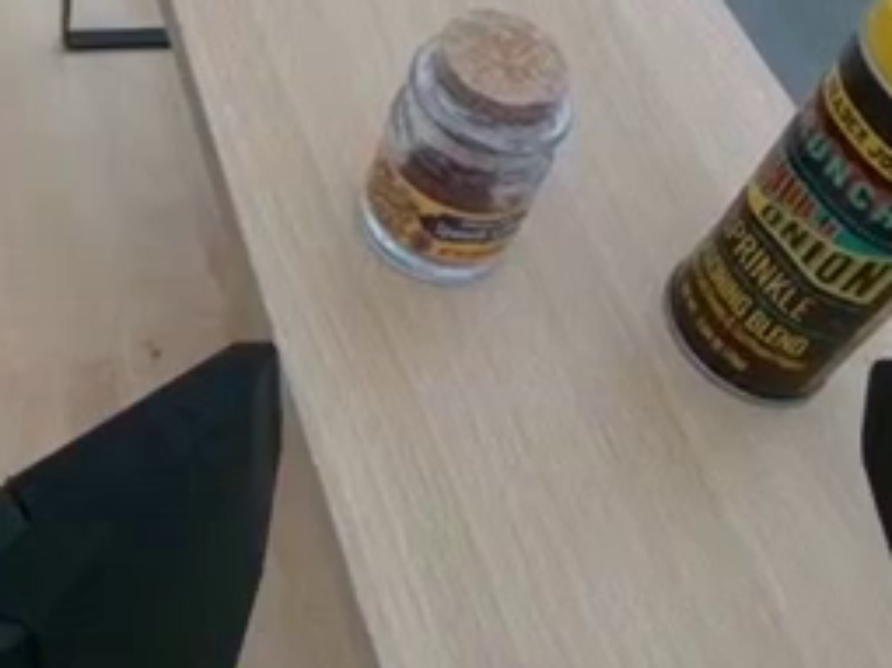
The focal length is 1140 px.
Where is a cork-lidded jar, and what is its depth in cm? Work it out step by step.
Location: (470, 148)
Opposite edges: (402, 272), (527, 21)
Size in the image = √((527 − 402)² + (272 − 21)²) = 280 px
Actual size ≈ 6.8 cm
Depth = focal length × actual size ÷ size in the image = 1140 × 6.8 ÷ 280 = 27.7 cm
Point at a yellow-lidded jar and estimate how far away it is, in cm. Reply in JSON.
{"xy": [872, 180], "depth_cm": 23.8}
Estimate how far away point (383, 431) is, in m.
0.253
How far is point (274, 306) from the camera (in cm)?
26.7
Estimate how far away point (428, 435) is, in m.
0.257
